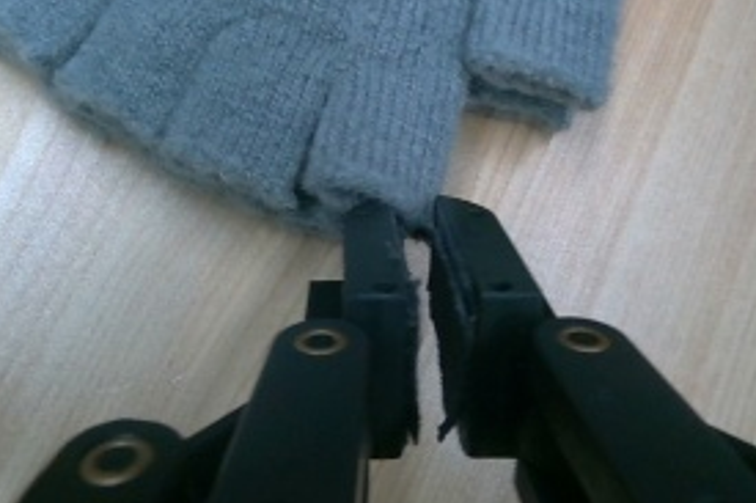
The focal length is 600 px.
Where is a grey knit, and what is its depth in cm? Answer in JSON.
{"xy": [281, 56], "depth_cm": 11.6}
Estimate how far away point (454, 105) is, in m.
0.118
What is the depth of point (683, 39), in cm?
13.7
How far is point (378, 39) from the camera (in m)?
0.118
